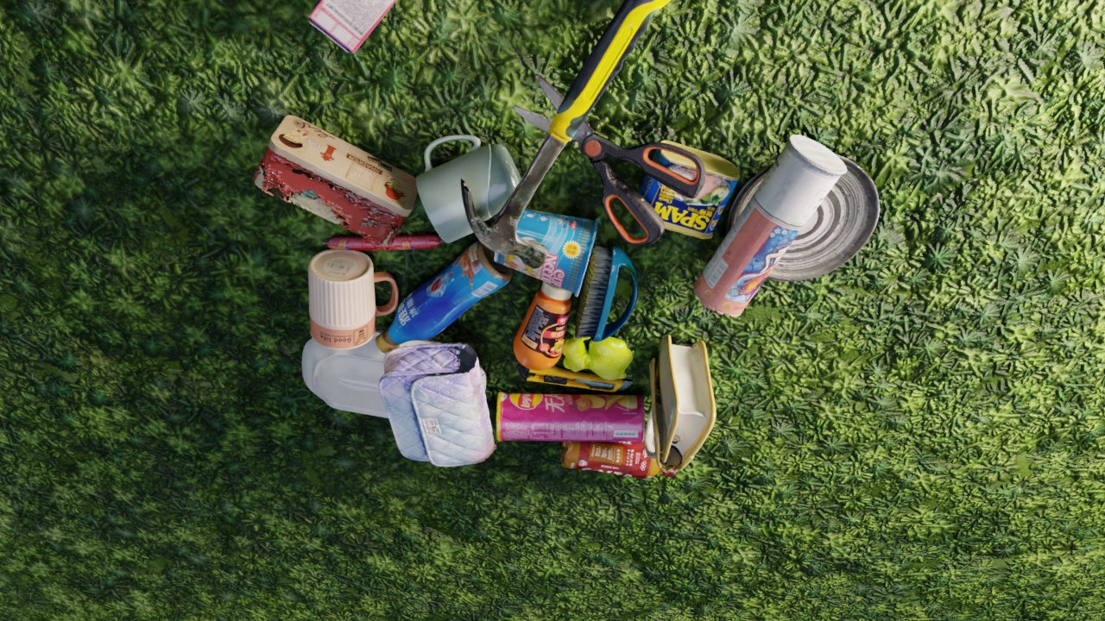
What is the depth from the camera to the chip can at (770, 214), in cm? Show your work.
Edges: (824, 145), (706, 306)
Physical size across the view ~ 23.0 cm
Apparent size = sqrt((824 - 706)**2 + (306 - 145)**2) = 200 px
Focal length ~ 790 px
Depth = focal length * physical size / apparent size = 790 * 23.0 / 200 = 90.8 cm
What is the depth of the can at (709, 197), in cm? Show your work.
Edges: (644, 176), (725, 207)
Physical size across the view ~ 10.0 cm
Apparent size = sqrt((725 - 644)**2 + (207 - 176)**2) = 87 px
Depth = focal length * physical size / apparent size = 790 * 10.0 / 87 = 90.8 cm
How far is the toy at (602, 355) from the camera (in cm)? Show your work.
Edges: (563, 345), (630, 363)
Physical size across the view ~ 9.5 cm
Apparent size = sqrt((630 - 563)**2 + (363 - 345)**2) = 69 px
Depth = focal length * physical size / apparent size = 790 * 9.5 / 69 = 108.8 cm
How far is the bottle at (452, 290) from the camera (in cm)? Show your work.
Edges: (380, 350), (491, 261)
Physical size across the view ~ 18.4 cm
Apparent size = sqrt((491 - 380)**2 + (350 - 261)**2) = 142 px
Depth = focal length * physical size / apparent size = 790 * 18.4 / 142 = 102.4 cm
